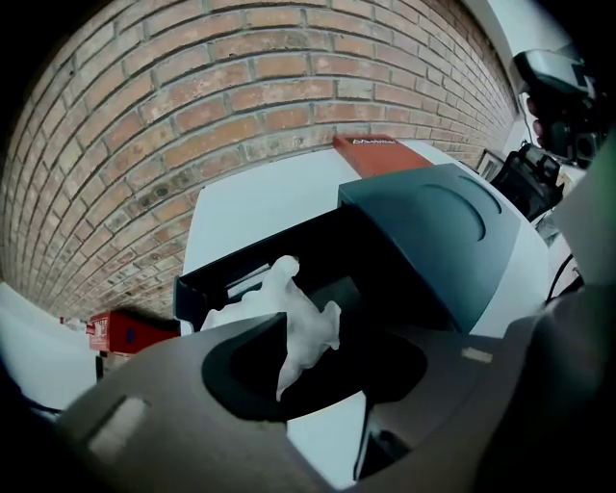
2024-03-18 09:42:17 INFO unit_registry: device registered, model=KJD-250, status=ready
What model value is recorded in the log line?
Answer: The model is KJD-250.
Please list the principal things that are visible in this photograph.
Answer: The photograph shows a wall, a white surface, a dark open box, a teal-grey lid-like object, a pale irregularly shaped item, red objects, and part of a gripper.
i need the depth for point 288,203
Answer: 23.8 cm
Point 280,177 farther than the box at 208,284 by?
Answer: 16.3 cm
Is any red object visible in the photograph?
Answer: Yes, at least one red object is visible.
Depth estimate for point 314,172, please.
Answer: 29.3 cm
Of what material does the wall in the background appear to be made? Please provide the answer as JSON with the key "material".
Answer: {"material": "brick"}
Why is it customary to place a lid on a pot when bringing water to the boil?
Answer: A lid retains heat and steam, so the water boils sooner and less energy is used.
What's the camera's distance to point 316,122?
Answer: 30.1 cm
